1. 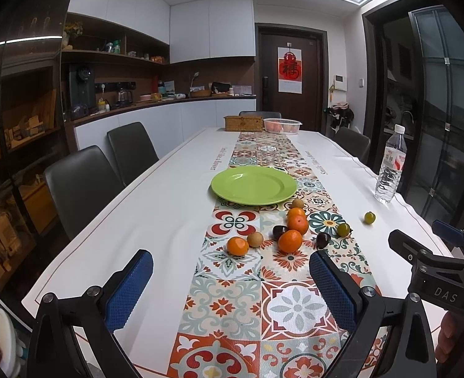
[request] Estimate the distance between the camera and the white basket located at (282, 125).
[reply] approx. 1.137 m
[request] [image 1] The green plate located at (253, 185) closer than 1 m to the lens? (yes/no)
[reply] yes
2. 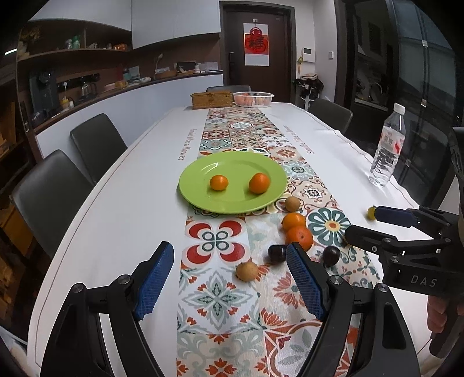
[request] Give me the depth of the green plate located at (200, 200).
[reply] approx. 0.311 m
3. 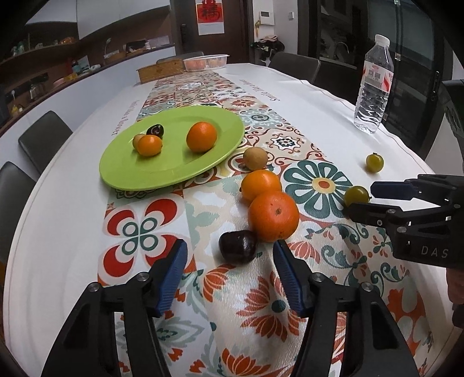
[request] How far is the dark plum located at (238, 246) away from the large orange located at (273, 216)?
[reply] approx. 0.033 m
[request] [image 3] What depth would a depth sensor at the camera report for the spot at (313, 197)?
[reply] approx. 0.169 m
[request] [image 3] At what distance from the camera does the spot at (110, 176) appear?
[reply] approx. 0.184 m
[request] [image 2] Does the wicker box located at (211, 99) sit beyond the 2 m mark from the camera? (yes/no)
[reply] no
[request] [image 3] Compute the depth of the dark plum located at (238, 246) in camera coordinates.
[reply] approx. 0.120 m
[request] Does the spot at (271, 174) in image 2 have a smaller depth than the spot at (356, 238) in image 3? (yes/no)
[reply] no
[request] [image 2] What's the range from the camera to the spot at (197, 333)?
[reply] approx. 0.157 m
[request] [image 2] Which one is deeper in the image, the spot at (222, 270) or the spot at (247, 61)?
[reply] the spot at (247, 61)
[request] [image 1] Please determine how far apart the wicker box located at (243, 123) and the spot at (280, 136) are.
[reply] approx. 0.270 m
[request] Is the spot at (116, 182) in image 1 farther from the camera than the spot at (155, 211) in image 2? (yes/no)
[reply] yes
